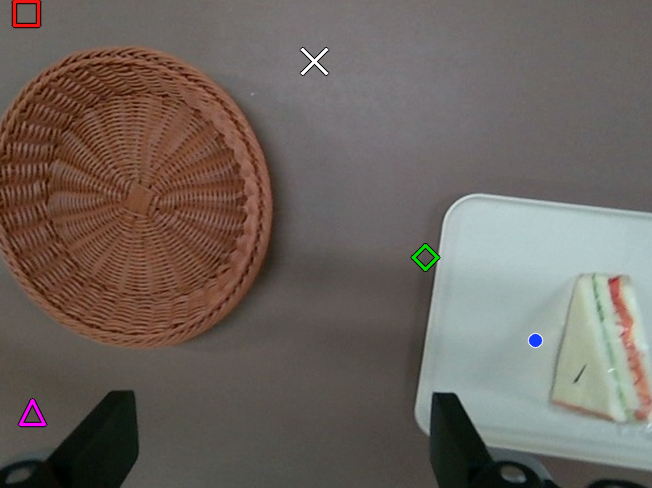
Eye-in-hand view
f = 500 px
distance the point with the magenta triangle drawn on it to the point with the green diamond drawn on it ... 19.5 in.
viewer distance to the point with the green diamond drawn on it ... 20.4 in.
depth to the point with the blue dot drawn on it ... 20.4 in.
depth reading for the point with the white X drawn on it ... 19.6 in.
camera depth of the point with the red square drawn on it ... 20.4 in.
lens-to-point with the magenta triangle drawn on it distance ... 23.3 in.
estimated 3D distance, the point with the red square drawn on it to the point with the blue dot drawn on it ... 25.0 in.
